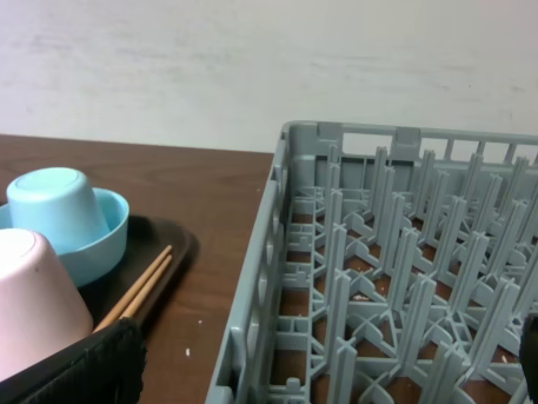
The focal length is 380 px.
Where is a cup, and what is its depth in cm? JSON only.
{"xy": [53, 205], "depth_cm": 29.2}
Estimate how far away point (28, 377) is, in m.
0.065
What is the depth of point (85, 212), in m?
0.313
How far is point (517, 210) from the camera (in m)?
0.325
